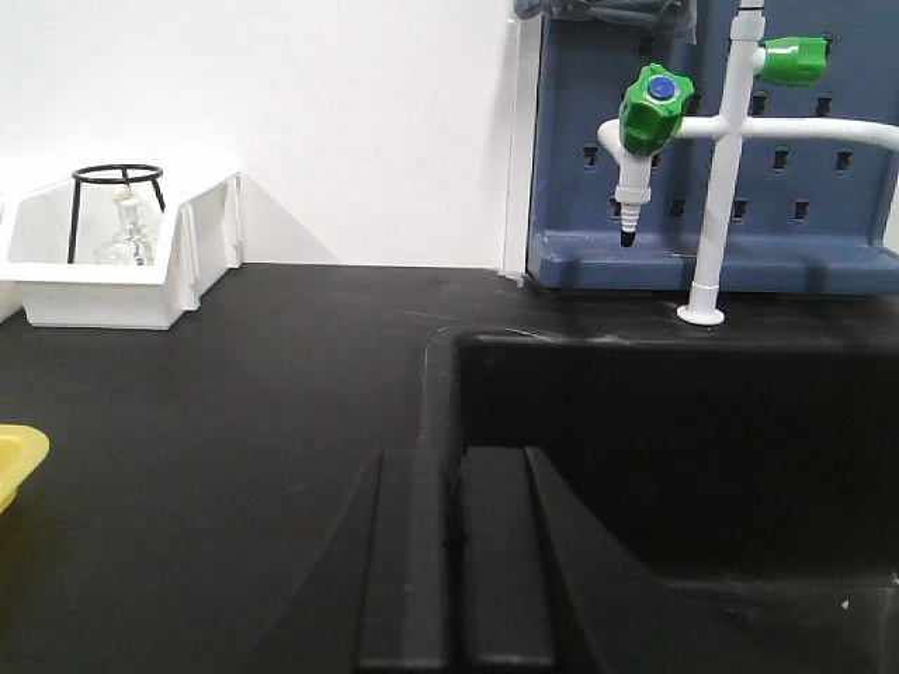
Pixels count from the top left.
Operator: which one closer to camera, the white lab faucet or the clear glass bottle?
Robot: The white lab faucet is in front.
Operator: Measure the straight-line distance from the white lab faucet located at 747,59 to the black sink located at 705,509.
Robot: They're about 43 cm apart.
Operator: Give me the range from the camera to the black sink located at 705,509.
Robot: The black sink located at 705,509 sits about 70 cm away.
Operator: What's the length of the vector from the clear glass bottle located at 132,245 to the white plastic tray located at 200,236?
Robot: Close to 7 cm.
